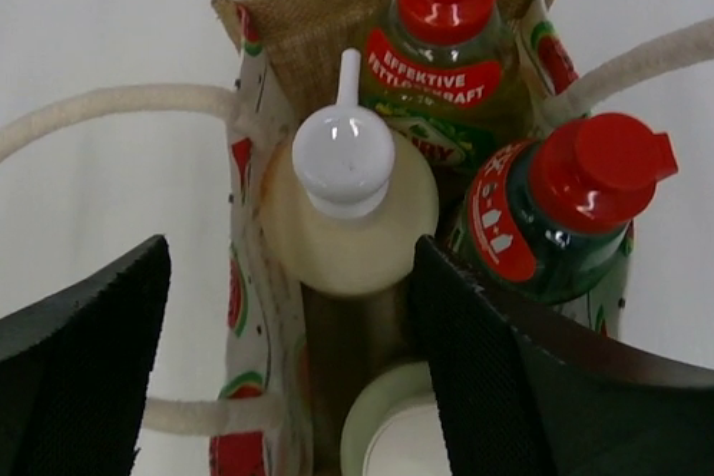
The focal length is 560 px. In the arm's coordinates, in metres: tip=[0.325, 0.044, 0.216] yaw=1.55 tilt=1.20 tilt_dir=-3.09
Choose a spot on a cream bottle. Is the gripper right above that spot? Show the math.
Cream bottle: pixel (350, 194)
Spot straight below the gripper: (328, 284)
Offset right in the picture ~ 0.015 m
Offset up in the picture ~ 0.017 m
Picture right, in the arm's axes = (cos(yaw), sin(yaw)) = (cos(1.55), sin(1.55)) = (0.021, 1.000)
Picture up, in the arm's axes = (-sin(yaw), cos(yaw)) = (-1.000, 0.021)
Move = offset right * picture right + offset up * picture up = 0.015 * (0.021, 1.000) + 0.017 * (-1.000, 0.021) = (-0.017, 0.015) m
New position = tip + move = (0.325, 0.044) + (-0.017, 0.015) = (0.308, 0.059) m
Distance to move = sqrt((-0.017)**2 + 0.015**2) = 0.023 m
Lined up (within 0.02 m)? 0.023 >= 0.02, so no
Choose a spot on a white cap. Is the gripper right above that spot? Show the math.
White cap: pixel (343, 154)
Spot straight below the gripper: (328, 284)
Offset right in the picture ~ 0.013 m
Offset up in the picture ~ 0.028 m
Picture right, in the arm's axes = (cos(yaw), sin(yaw)) = (cos(1.55), sin(1.55)) = (0.021, 1.000)
Picture up, in the arm's axes = (-sin(yaw), cos(yaw)) = (-1.000, 0.021)
Move = offset right * picture right + offset up * picture up = 0.013 * (0.021, 1.000) + 0.028 * (-1.000, 0.021) = (-0.028, 0.014) m
New position = tip + move = (0.325, 0.044) + (-0.028, 0.014) = (0.297, 0.058) m
Distance to move = sqrt((-0.028)**2 + 0.014**2) = 0.031 m
Lined up (within 0.02 m)? 0.031 >= 0.02, so no
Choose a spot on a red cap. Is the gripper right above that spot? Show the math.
Red cap: pixel (598, 165)
Spot straight below the gripper: (328, 284)
Offset right in the picture ~ 0.077 m
Offset up in the picture ~ 0.017 m
Picture right, in the arm's axes = (cos(yaw), sin(yaw)) = (cos(1.55), sin(1.55)) = (0.021, 1.000)
Picture up, in the arm's axes = (-sin(yaw), cos(yaw)) = (-1.000, 0.021)
Move = offset right * picture right + offset up * picture up = 0.077 * (0.021, 1.000) + 0.017 * (-1.000, 0.021) = (-0.015, 0.077) m
New position = tip + move = (0.325, 0.044) + (-0.015, 0.077) = (0.310, 0.121) m
Distance to move = sqrt((-0.015)**2 + 0.077**2) = 0.078 m
Lined up (within 0.02 m)? 0.078 >= 0.02, so no
